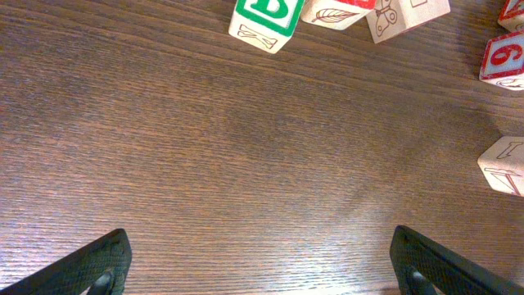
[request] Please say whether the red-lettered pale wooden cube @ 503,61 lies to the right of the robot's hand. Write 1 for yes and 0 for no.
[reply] 1
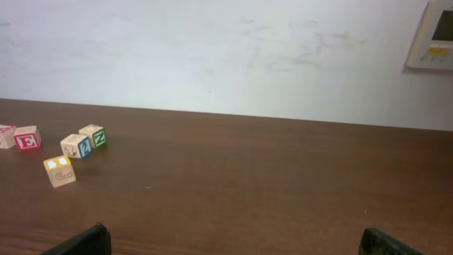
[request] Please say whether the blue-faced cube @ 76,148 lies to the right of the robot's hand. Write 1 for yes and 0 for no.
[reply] 0
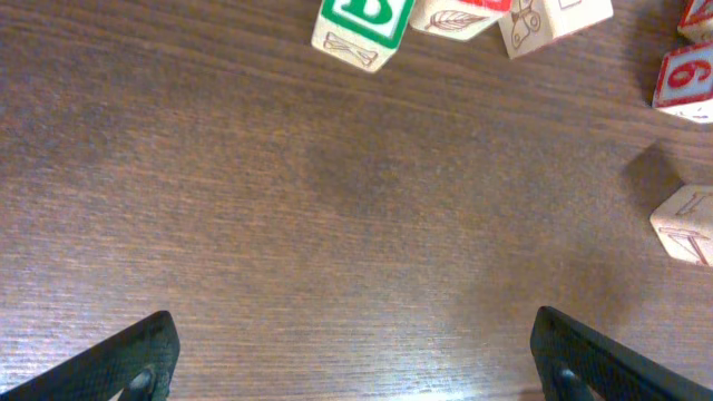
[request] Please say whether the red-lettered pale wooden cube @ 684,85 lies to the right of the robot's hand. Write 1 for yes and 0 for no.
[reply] 1
